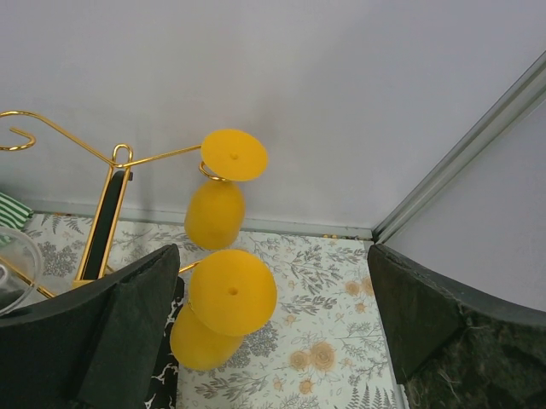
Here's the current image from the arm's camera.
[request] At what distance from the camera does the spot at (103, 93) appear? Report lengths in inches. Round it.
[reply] 16 inches
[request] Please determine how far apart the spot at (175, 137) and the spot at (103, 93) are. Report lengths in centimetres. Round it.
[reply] 11 centimetres
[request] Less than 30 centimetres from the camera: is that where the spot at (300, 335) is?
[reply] no
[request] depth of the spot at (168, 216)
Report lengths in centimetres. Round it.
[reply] 63 centimetres
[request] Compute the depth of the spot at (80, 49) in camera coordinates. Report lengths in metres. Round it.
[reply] 0.36 metres
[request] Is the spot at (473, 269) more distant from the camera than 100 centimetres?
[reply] no
